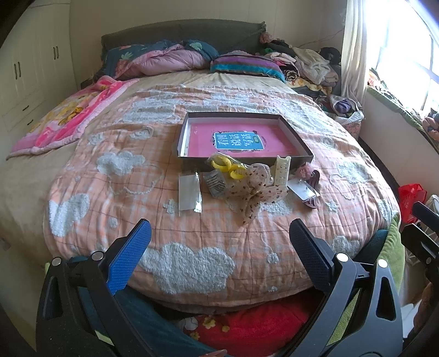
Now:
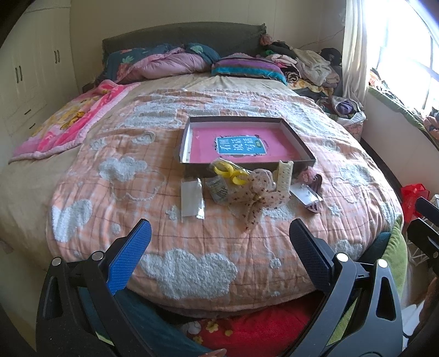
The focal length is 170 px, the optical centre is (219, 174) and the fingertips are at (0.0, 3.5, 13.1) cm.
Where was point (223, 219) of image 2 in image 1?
[220, 213]
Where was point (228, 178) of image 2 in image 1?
[226, 172]
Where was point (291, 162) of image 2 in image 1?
[288, 157]
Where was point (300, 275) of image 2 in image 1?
[298, 271]
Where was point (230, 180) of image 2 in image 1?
[227, 174]
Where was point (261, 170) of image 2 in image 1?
[259, 164]
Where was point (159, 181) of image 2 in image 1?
[156, 175]
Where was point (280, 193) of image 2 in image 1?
[277, 188]
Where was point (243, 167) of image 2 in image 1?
[241, 162]
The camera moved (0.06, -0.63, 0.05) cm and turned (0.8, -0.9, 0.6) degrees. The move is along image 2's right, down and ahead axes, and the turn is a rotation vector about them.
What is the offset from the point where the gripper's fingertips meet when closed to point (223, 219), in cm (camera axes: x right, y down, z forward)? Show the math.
In image 1: (220, 213)
Lens distortion: small
Without the rotation = (220, 213) rotated by (-0.8, 0.9, -0.6) degrees = (223, 215)
Disparity in y = 215 - 219 = -4 px, too small to triangulate
Estimated depth: about 28.3 cm
Right of the camera: about 0.7 cm
Down from the camera: about 7.7 cm
From the fingertips = (right, down, depth) - fingertips = (0.7, 7.7, 28.3) - (0.0, 3.5, 13.1) = (0.7, 4.2, 15.2) cm
Between the fingers? no
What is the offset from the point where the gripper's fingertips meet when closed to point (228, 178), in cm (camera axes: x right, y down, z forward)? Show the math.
In image 1: (226, 172)
Lens distortion: small
Without the rotation = (226, 172) rotated by (-0.8, 0.9, -0.6) degrees = (229, 174)
Disparity in y = 174 - 178 = -4 px, too small to triangulate
Estimated depth: about 30.9 cm
Right of the camera: about 1.8 cm
Down from the camera: about 0.6 cm
From the fingertips = (right, down, depth) - fingertips = (1.8, 0.6, 30.9) - (0.0, 3.5, 13.1) = (1.8, -2.9, 17.8) cm
Between the fingers? no
